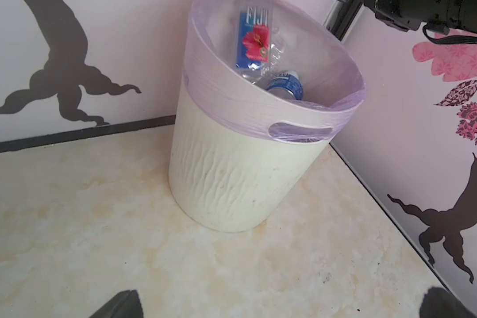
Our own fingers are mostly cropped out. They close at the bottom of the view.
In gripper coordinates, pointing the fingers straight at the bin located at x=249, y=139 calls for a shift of 0.03 m left and 0.07 m down.
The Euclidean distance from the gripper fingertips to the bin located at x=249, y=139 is 0.27 m.
